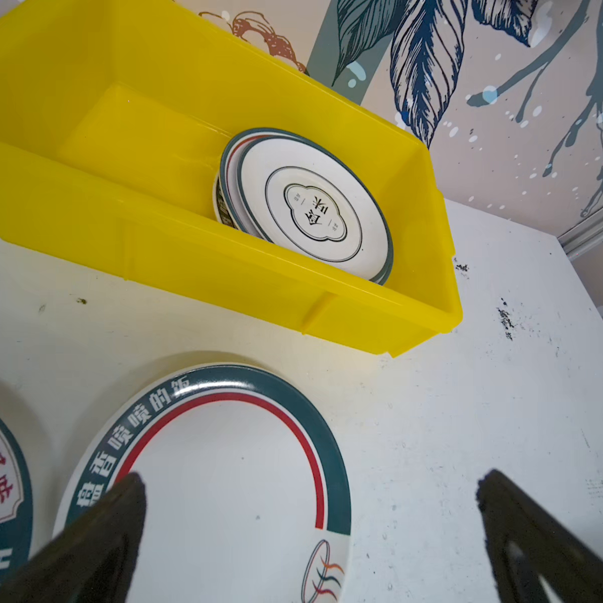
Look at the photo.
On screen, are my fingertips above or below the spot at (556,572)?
above

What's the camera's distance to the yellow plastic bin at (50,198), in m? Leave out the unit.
0.202

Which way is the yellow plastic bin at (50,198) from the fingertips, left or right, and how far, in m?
0.153 left

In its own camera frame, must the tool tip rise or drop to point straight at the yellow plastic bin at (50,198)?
up

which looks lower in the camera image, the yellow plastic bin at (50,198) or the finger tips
the finger tips

